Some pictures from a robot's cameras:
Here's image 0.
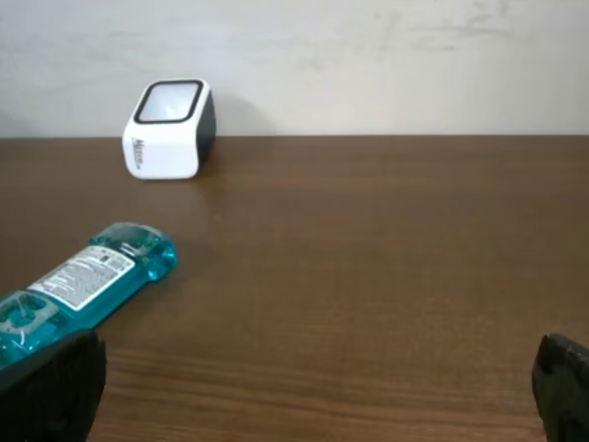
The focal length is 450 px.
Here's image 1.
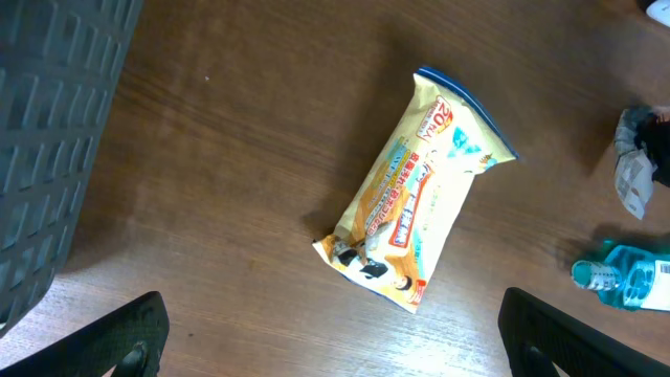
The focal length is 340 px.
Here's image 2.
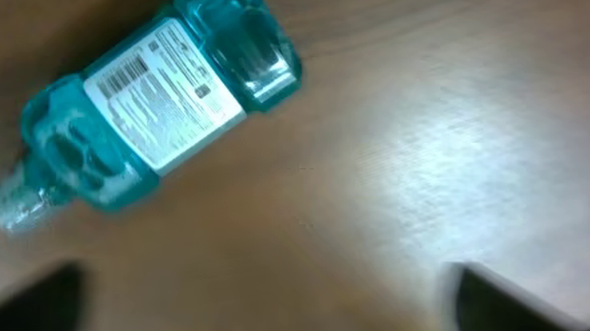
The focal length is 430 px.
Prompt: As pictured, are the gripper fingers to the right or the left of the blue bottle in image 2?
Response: right

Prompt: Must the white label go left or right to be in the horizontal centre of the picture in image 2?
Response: right

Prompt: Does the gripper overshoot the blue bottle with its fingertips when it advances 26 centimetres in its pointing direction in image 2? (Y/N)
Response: Y

